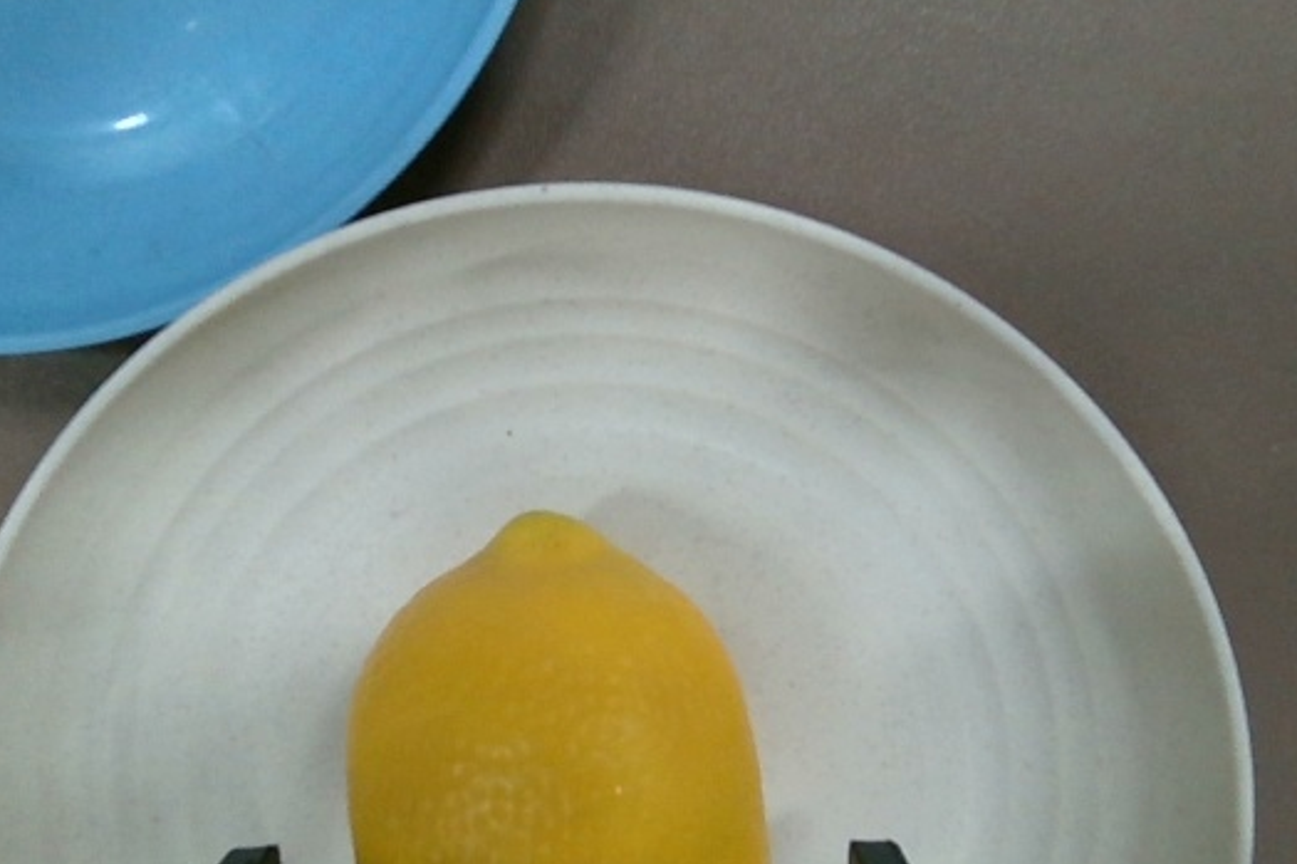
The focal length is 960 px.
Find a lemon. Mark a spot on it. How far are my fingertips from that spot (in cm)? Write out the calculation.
Where the fingertips would meet: pixel (566, 860), depth ≈ 16.4 cm
Lemon: pixel (560, 823), depth ≈ 12.6 cm
Forward = object depth − fingertip depth = 12.6 − 16.4 = -3.8 cm
Right of the fingertips ≈ 0.2 cm
Down from the fingertips ≈ -1.9 cm
Distance = √(forward² + right² + down²) = √((-3.8)² + 0.2² + (-1.9)²) = 4.3 cm
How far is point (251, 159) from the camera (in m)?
0.164
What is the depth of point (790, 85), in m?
0.173
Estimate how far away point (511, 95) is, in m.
0.171
